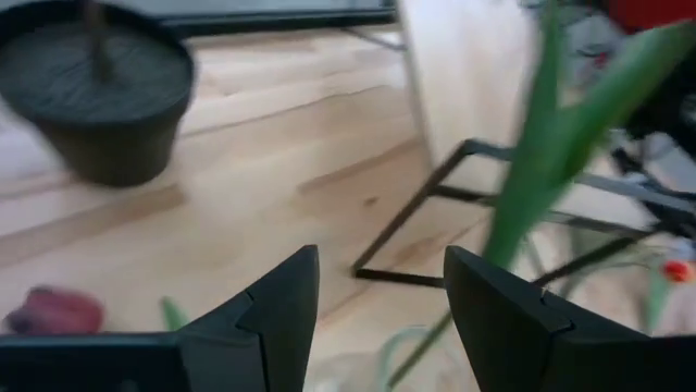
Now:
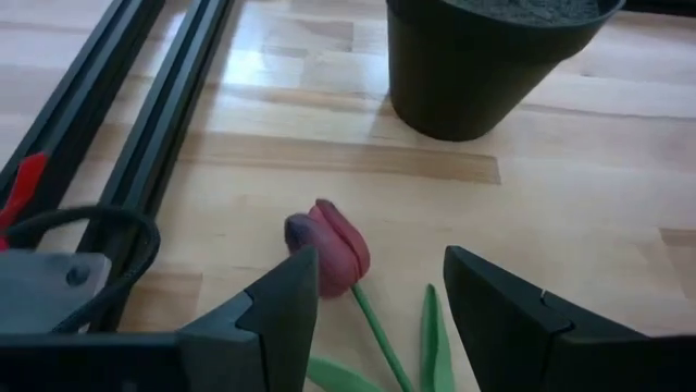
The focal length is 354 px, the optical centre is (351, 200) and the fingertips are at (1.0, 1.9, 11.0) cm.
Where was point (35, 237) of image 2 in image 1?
out of view
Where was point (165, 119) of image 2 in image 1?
out of view
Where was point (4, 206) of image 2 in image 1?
out of view
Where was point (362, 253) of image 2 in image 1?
[94, 308]
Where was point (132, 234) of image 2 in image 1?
out of view
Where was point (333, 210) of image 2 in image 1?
[47, 293]
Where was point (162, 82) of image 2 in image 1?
out of view
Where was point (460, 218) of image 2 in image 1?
[168, 241]
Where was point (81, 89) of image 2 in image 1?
out of view
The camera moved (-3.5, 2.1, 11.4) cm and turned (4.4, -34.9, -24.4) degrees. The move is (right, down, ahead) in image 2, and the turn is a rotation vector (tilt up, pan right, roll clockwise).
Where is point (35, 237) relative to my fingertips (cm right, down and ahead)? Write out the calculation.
Same point in image 1: out of view, so can't triangulate
Depth by eye ≈ 18.3 cm
Right of the camera ≈ -16.6 cm
Down from the camera ≈ 2.0 cm
Offset = (right, down, depth) − fingertips = (-16.6, 2.0, 18.3) − (1.0, 1.9, 11.0) = (-17.6, 0.1, 7.3) cm
Between the fingers? no
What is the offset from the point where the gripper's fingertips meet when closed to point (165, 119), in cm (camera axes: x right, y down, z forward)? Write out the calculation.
Same point in image 1: out of view, so can't triangulate
Depth by eye ≈ 22.0 cm
Right of the camera = (x − centre x) × depth ÷ focal length = (165 − 351) × 22.0 ÷ 354 = -11.6 cm
Down from the camera = (y − centre y) × depth ÷ focal length = (119 − 200) × 22.0 ÷ 354 = -5.0 cm
Offset = (right, down, depth) − fingertips = (-11.6, -5.0, 22.0) − (1.0, 1.9, 11.0) = (-12.6, -6.9, 11.0) cm
Between the fingers? no
